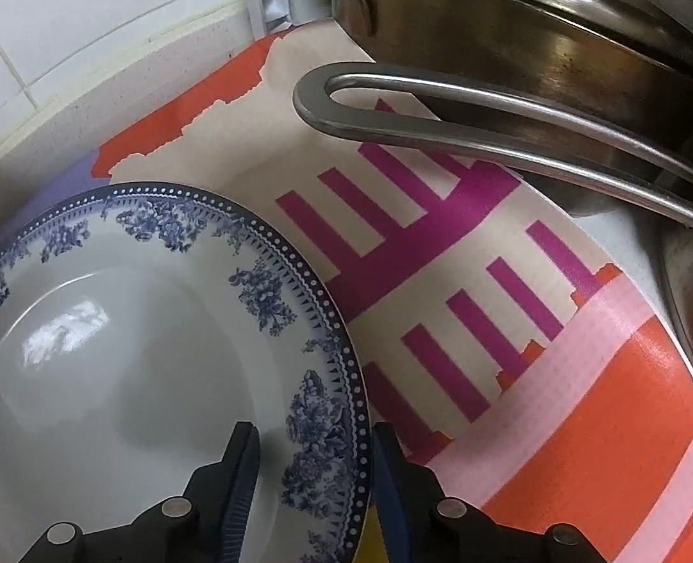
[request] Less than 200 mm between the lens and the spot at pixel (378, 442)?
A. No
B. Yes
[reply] B.
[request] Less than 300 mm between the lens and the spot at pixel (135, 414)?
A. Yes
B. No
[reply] A.
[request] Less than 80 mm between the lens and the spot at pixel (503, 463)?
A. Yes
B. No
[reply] B.
